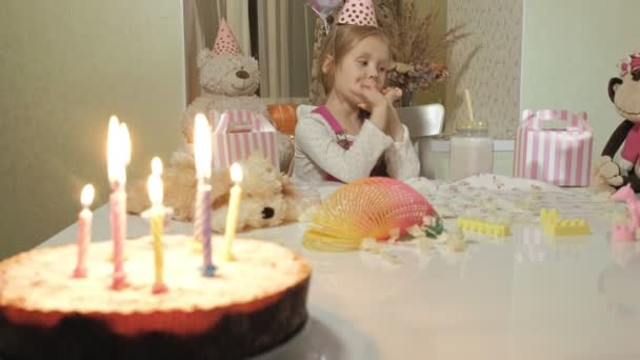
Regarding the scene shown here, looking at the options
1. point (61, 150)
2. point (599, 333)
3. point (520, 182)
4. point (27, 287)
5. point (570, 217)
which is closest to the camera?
point (27, 287)

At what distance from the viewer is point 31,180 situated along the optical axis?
6.86 feet

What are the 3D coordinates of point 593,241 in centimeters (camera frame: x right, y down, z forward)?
(35, 8, 80)

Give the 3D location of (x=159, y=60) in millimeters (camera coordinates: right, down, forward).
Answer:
(-544, -405, 2094)

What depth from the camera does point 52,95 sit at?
2.06m

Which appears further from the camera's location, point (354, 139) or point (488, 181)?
point (354, 139)

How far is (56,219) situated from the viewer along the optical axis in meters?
2.12

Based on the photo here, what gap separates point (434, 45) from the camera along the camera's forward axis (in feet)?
7.55

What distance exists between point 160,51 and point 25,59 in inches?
17.2

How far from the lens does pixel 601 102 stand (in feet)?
6.49

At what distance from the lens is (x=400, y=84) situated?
220 cm

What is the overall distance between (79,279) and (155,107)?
1775mm

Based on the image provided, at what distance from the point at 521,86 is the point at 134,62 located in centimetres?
131

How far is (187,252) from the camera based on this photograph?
0.48 meters

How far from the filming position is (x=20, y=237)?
6.91 feet

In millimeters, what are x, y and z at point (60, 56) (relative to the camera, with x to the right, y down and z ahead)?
(-861, -410, 2051)

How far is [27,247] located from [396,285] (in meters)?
1.87

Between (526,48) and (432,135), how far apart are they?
16.6 inches

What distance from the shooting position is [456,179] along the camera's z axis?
58.7 inches

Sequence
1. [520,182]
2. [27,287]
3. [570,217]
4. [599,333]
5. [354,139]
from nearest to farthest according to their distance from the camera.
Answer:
[27,287], [599,333], [570,217], [520,182], [354,139]

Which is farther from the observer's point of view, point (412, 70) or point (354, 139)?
point (412, 70)

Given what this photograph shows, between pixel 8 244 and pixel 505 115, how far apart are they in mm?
1775

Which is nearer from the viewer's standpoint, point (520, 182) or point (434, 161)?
point (520, 182)
